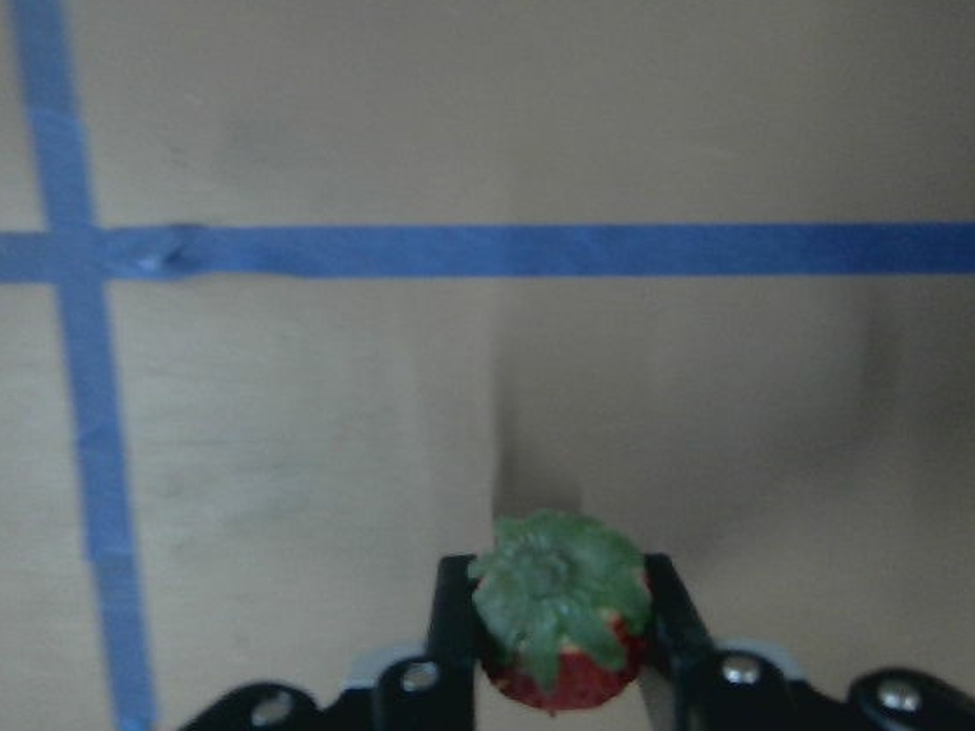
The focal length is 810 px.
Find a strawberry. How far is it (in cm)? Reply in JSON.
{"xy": [563, 596], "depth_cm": 12.8}
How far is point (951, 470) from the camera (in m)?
0.17
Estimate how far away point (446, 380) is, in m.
0.16
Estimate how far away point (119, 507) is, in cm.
16.6
